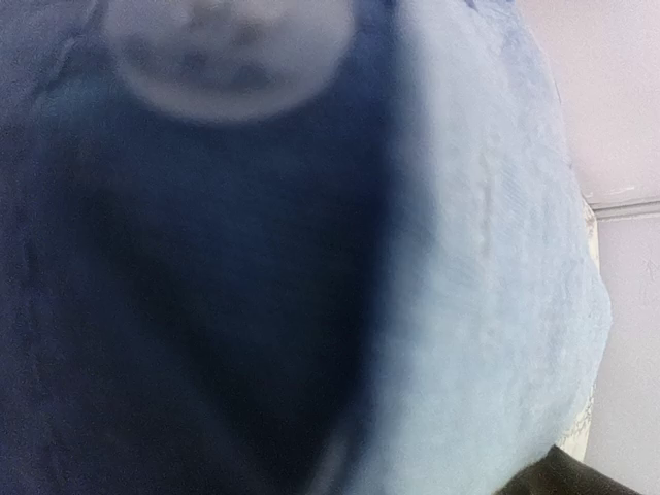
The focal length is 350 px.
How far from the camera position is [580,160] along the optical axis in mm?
422

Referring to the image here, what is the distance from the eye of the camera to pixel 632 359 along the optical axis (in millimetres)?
522

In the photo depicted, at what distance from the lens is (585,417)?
19.08 inches

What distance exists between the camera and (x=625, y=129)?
31.7cm

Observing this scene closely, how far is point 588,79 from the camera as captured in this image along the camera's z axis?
9.93 inches

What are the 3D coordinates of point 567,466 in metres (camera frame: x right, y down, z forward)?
(0.051, 0.046, 0.055)

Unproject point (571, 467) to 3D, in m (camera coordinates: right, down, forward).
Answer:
(0.051, 0.047, 0.054)

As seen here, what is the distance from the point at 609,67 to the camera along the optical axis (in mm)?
226

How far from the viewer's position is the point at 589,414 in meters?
0.518

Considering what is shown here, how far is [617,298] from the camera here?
573 millimetres

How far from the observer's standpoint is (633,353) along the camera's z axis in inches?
20.61
